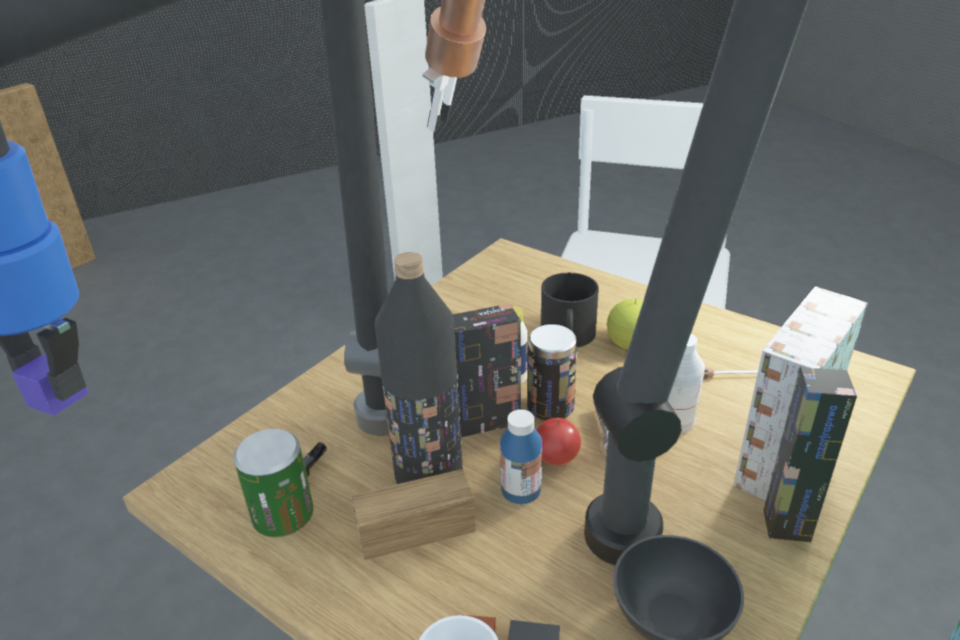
depth to the bottle seen at (419, 375) ... 84cm
the box seen at (808, 452) depth value ... 80cm
true distance the bottle seen at (419, 375) to the box seen at (808, 452) ... 42cm
camera range to the mug seen at (571, 311) ... 114cm
deeper of the spot at (255, 595) and the spot at (374, 374) ... the spot at (374, 374)
